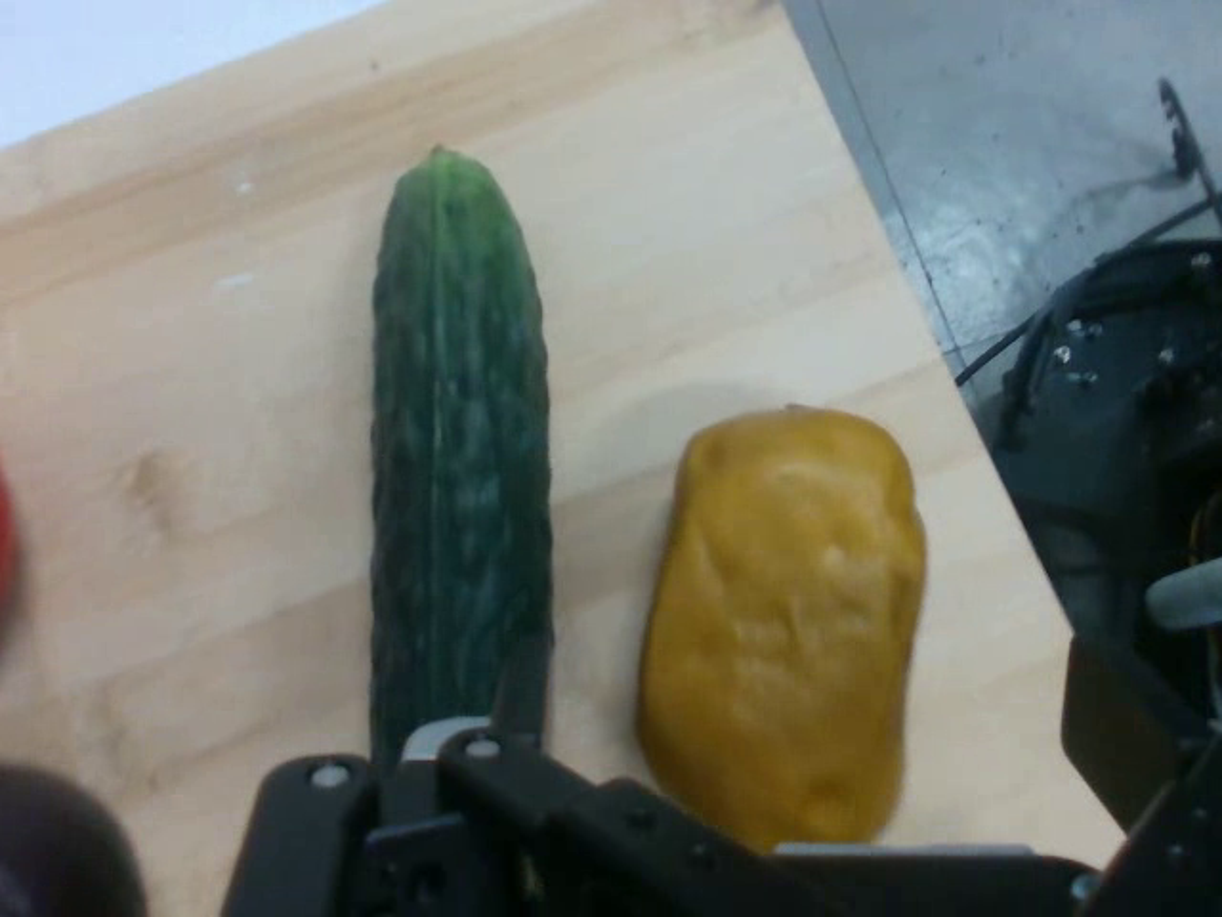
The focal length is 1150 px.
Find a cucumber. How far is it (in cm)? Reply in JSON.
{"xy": [461, 440], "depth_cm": 22.6}
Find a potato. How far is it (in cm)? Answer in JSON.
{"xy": [783, 612], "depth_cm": 21.8}
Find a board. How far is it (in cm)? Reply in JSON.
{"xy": [193, 497], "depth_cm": 28.0}
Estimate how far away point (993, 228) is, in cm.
88.1
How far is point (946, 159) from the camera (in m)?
0.895
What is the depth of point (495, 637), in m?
0.221
